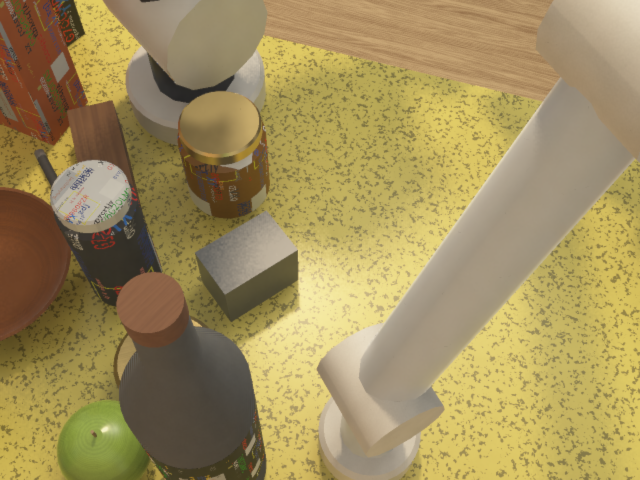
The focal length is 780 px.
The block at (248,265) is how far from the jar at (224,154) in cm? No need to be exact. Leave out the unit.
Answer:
9
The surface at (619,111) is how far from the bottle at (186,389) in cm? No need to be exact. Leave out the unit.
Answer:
25
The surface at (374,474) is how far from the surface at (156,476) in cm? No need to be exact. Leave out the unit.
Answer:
17
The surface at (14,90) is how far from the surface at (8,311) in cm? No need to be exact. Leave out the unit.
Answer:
20
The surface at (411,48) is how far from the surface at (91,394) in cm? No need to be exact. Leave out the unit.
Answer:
132
